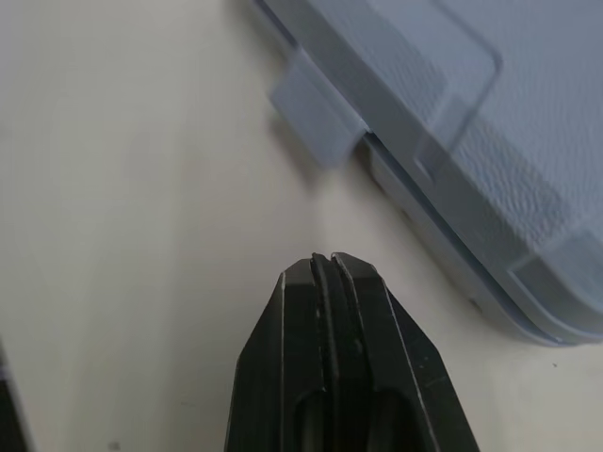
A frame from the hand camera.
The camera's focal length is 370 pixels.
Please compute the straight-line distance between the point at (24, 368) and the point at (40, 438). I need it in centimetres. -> 2.2 cm
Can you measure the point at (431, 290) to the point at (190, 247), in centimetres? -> 8.1 cm
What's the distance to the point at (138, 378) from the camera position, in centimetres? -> 11.6 cm
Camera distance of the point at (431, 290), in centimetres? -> 11.3 cm
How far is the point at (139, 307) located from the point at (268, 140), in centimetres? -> 7.4 cm
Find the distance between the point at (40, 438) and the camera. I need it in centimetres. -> 11.4 cm
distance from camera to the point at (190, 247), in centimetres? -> 12.8 cm
